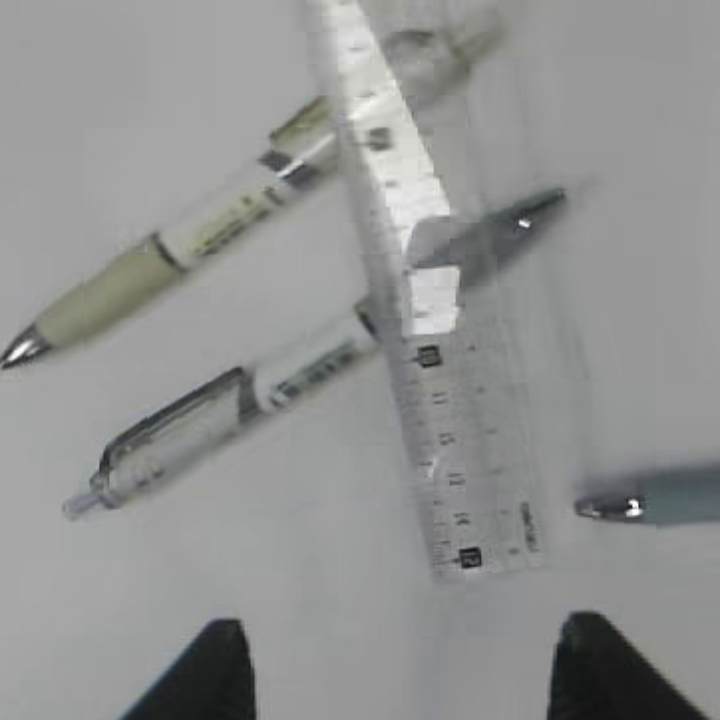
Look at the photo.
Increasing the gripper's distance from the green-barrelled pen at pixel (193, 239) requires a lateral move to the right.
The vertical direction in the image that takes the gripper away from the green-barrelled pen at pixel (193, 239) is down.
